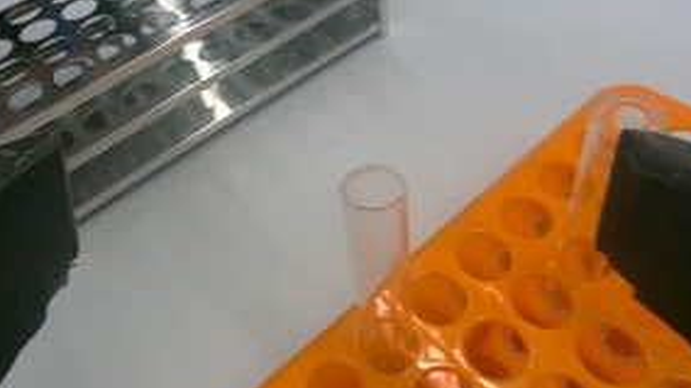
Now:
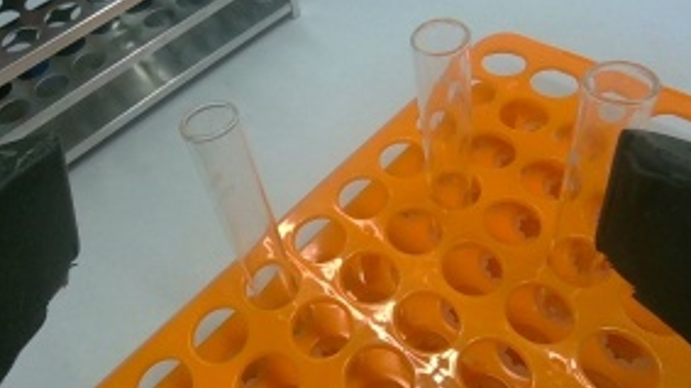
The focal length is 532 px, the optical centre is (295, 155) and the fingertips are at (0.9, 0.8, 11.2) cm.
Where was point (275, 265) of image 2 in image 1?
[400, 330]
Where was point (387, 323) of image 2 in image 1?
out of view
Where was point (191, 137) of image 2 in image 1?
[352, 202]
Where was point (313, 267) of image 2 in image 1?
[433, 331]
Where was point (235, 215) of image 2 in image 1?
[370, 274]
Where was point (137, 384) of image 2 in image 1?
out of view
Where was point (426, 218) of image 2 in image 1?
[554, 287]
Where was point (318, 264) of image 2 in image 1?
[437, 328]
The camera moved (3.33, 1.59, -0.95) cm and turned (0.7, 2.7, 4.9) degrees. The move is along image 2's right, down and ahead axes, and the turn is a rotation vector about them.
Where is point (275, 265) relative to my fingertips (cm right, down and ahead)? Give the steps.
In image 1: (400, 330)
Lens distortion: small
Corrected for the turn = (400, 330) rotated by (-0.7, -2.7, -4.9) degrees = (389, 327)
Shift in x = 389 - 275 = 114 px
Pixels from centre = 389 - 295 = 94 px
Depth = (focal length × move right - pixels from centre × move ahead) / shift = (532 × 3.33 - 94 × (-0.95)) / 114 = (1771.56 - (-89.3)) / 114 = 1860.86 / 114 = 16.3 cm
Right of the camera = (x - centre x) × depth / focal length = (275 - 295) × 16.3 / 532 = -0.6 cm
Down from the camera = (y - centre y) × depth / focal length = (265 - 155) × 16.3 / 532 = 3.4 cm
Offset = (right, down, depth) - fingertips = (-0.6, 3.4, 16.3) - (0.9, 0.8, 11.2) = (-1.5, 2.6, 5.1) cm
If I closed now, would that point be between the fingertips? no
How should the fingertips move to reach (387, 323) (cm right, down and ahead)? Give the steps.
In image 1: out of view, so can't triangulate
Depth by eye ≈ 15.7 cm
Right of the camera = (x - centre x) × depth / focal length = (387 - 295) × 15.7 / 532 = 2.7 cm
Down from the camera = (y - centre y) × depth / focal length = (323 - 155) × 15.7 / 532 = 5.0 cm
Offset = (right, down, depth) - fingertips = (2.7, 5.0, 15.7) - (0.9, 0.8, 11.2) = (1.8, 4.2, 4.5) cm
If I closed now, would that point be between the fingertips? no
